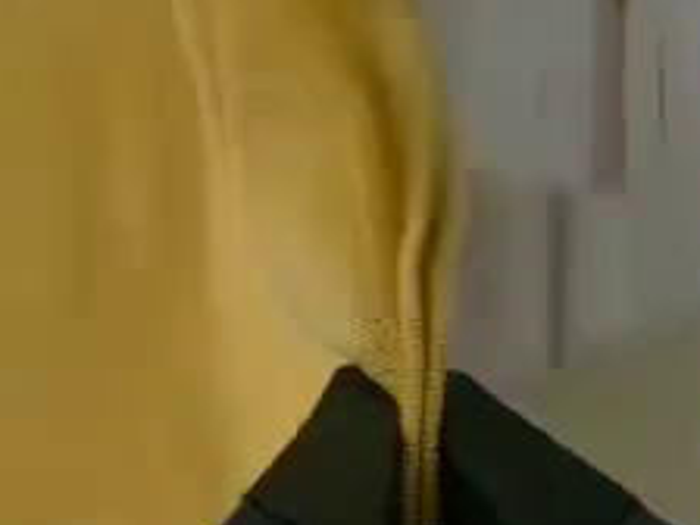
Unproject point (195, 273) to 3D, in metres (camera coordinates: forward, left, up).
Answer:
(0.200, 0.031, -0.002)

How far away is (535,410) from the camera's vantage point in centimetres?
22.6

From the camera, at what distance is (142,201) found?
0.659 ft

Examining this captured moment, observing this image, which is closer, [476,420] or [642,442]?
[476,420]

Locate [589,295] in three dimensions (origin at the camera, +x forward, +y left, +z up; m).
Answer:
(0.234, -0.054, -0.007)

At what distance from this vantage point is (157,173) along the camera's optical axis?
0.662ft

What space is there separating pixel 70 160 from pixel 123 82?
0.76 inches

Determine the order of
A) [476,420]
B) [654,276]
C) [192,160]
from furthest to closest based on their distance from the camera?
1. [654,276]
2. [192,160]
3. [476,420]

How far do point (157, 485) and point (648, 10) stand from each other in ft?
0.529

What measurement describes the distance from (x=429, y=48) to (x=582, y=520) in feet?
0.542

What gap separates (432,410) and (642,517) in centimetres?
2.5

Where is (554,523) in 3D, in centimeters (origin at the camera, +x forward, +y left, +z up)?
(7.1, -1.4, -1.8)

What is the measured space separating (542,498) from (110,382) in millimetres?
135

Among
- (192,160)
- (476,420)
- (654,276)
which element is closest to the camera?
(476,420)

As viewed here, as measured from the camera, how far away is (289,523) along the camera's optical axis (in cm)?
6.9

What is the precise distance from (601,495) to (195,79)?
0.488 ft

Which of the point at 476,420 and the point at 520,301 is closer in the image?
the point at 476,420

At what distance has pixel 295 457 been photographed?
81 mm

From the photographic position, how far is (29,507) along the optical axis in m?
0.189

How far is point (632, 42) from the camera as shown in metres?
0.246

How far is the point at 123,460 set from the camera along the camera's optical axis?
0.634ft

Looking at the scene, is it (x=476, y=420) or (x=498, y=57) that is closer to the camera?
(x=476, y=420)

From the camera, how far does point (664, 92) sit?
24.8 centimetres
